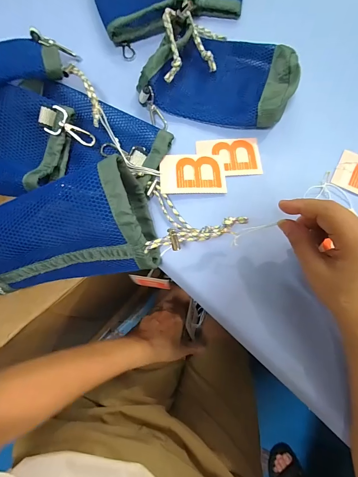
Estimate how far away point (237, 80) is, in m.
0.349
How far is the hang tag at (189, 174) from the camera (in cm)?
33.8
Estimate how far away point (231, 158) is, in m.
0.348
